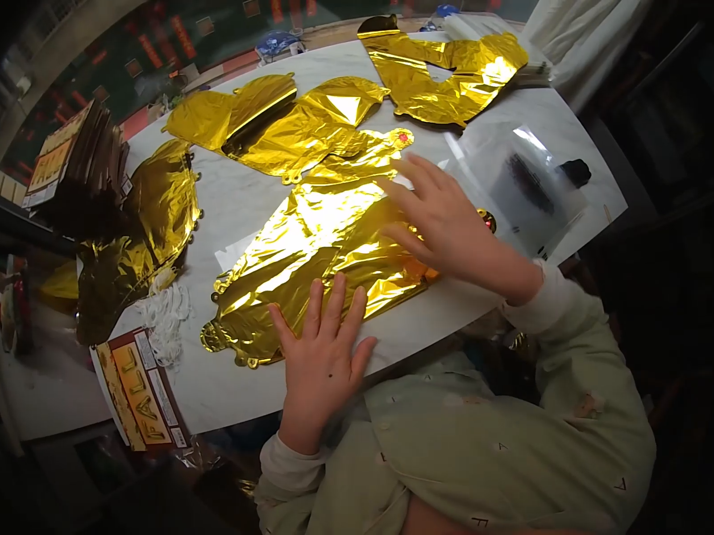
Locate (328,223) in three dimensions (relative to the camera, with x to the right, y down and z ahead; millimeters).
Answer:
(-39, -60, 368)

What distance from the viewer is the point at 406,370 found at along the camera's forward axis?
1.645ft

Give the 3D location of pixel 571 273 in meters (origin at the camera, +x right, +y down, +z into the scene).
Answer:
(0.751, 0.027, 0.750)

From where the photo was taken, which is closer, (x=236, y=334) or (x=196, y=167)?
(x=236, y=334)

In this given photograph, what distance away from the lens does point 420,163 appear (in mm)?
301

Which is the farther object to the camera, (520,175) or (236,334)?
(520,175)

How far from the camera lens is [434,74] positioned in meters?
0.431

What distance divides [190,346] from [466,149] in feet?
1.733

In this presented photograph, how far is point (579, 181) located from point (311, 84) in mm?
557

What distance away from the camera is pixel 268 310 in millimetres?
346

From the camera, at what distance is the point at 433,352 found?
520 millimetres

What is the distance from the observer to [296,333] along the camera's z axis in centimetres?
34.6

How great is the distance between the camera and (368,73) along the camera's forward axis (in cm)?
42.5

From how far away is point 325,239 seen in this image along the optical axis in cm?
36.6

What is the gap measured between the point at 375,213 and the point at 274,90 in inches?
12.31

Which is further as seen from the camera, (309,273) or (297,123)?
(297,123)

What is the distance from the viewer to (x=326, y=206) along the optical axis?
0.374 meters

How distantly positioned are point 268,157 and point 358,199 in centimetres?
16.3

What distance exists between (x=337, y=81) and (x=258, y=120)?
0.165 meters

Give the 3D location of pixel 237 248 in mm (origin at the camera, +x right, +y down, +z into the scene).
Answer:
(-170, -25, 362)

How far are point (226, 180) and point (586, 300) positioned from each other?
54.4 cm
